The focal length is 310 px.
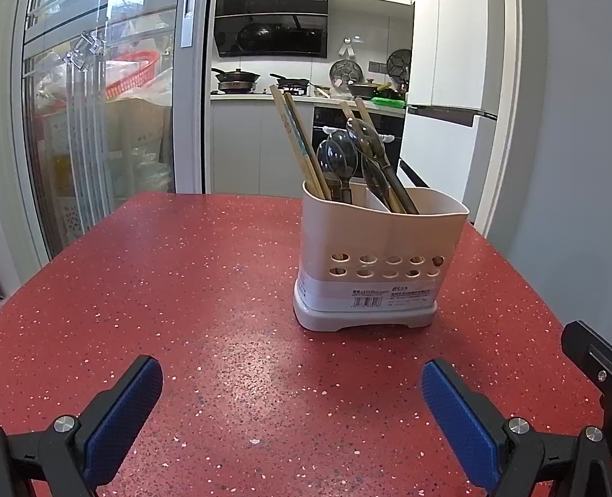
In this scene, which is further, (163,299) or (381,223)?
(163,299)

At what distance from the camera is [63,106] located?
616mm

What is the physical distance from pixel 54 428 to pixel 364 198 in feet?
0.972

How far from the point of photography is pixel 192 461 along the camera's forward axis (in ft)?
0.536

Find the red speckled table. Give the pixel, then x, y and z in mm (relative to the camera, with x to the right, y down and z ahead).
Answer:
(197, 287), at (-129, 46, 350)

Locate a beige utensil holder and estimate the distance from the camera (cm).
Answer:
(380,257), 26.8 cm

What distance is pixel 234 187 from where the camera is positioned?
2.209 meters

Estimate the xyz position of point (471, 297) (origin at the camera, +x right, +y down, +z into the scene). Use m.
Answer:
(0.225, 0.064, 0.376)

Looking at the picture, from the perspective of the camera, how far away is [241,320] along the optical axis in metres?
0.307

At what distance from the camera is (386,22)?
1936 mm

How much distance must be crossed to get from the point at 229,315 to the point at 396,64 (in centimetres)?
248.9

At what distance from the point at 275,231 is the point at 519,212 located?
1.654 ft

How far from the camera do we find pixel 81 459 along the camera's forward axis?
0.148 feet

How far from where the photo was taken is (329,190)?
30.3 centimetres

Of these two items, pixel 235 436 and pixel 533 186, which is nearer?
pixel 235 436

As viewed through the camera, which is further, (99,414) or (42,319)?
(42,319)

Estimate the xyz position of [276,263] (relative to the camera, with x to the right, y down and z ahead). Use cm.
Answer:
(-4.0, 2.1, 41.5)

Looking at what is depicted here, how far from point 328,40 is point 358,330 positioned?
2475mm

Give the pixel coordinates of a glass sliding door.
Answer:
(101,127)

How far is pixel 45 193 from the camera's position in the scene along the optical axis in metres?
0.770
